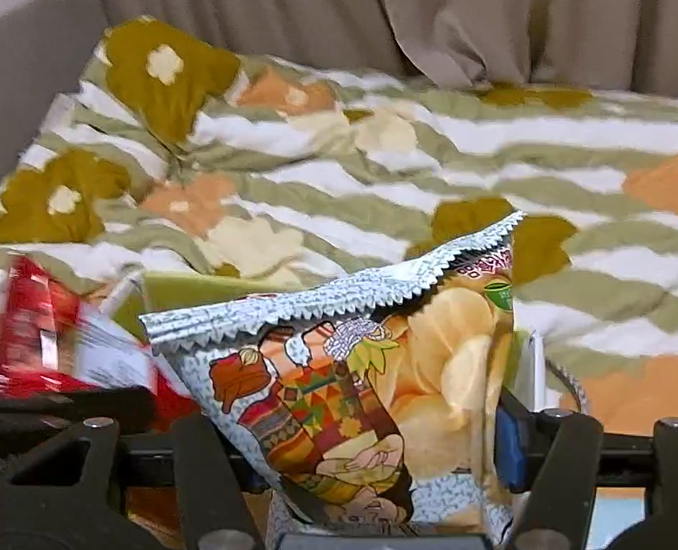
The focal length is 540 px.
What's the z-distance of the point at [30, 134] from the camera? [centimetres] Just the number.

110.1

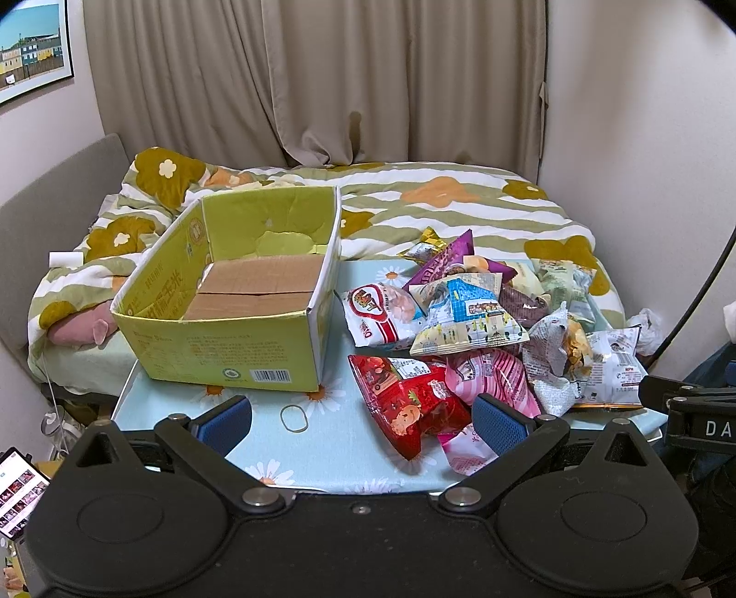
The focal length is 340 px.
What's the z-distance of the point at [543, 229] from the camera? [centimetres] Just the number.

95.6

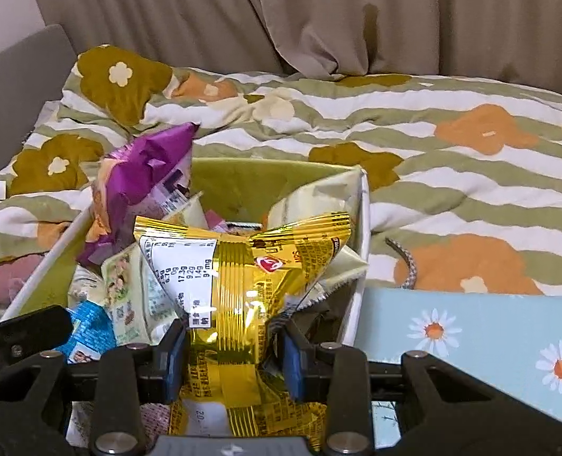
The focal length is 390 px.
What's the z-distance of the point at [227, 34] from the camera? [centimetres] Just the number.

130.8

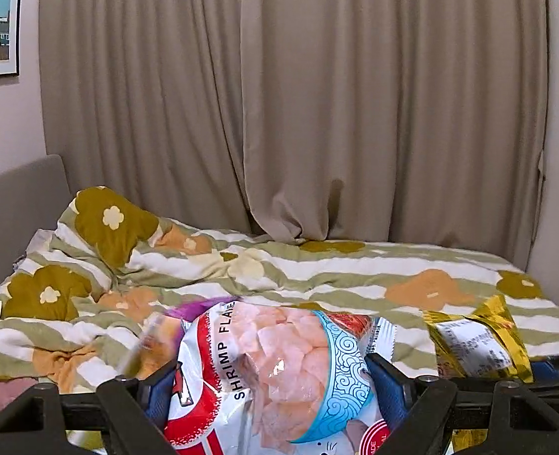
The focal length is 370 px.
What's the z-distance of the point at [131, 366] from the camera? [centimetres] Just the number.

35.6

